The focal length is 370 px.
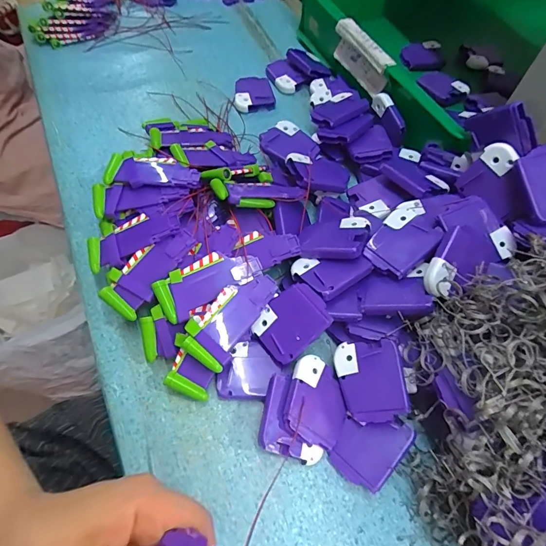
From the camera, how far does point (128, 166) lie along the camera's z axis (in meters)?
0.367

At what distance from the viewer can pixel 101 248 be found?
33.7 cm

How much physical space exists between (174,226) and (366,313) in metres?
0.182

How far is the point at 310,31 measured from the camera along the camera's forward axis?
1.754 feet

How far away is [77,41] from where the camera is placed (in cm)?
54.3

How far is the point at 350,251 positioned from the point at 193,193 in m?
0.160

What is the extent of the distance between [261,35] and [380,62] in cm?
24.0

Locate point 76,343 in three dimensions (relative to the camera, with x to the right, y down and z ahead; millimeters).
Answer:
(-363, 130, 692)

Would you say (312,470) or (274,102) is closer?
(312,470)

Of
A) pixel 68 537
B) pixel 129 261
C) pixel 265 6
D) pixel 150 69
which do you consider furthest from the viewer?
pixel 265 6

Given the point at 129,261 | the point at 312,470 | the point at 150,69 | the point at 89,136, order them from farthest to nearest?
1. the point at 150,69
2. the point at 89,136
3. the point at 129,261
4. the point at 312,470

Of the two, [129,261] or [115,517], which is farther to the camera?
[129,261]

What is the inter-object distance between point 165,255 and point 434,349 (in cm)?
23.1

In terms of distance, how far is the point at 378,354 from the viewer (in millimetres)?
300

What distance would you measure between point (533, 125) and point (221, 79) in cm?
37.4

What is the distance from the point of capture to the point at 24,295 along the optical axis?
76.7 cm

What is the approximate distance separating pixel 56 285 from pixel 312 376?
667mm

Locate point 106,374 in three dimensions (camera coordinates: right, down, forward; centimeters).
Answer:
(-14.3, 8.7, 32.2)

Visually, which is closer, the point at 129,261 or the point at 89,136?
the point at 129,261

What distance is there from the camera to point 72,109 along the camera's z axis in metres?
0.484

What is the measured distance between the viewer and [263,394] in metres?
0.308

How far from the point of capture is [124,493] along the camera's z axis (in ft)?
0.666

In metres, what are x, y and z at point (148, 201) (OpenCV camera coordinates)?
(-0.119, -0.069, 0.358)
